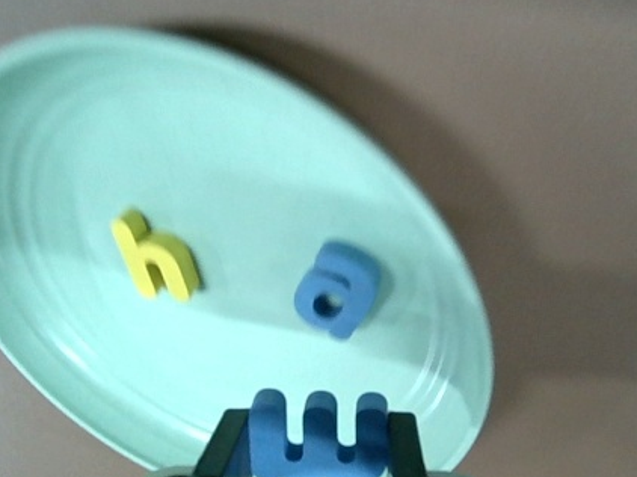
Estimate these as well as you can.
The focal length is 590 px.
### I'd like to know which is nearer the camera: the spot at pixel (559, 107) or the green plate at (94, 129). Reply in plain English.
Of the spot at pixel (559, 107) and the green plate at (94, 129), the shallower in depth is the spot at pixel (559, 107).

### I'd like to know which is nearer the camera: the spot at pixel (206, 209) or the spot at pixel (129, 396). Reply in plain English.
Of the spot at pixel (206, 209) and the spot at pixel (129, 396), the shallower in depth is the spot at pixel (206, 209).

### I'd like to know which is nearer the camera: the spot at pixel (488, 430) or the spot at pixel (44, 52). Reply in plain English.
Of the spot at pixel (488, 430) and the spot at pixel (44, 52), the shallower in depth is the spot at pixel (44, 52).

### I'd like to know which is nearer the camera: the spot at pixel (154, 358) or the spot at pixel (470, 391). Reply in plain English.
Of the spot at pixel (154, 358) and the spot at pixel (470, 391), the shallower in depth is the spot at pixel (470, 391).

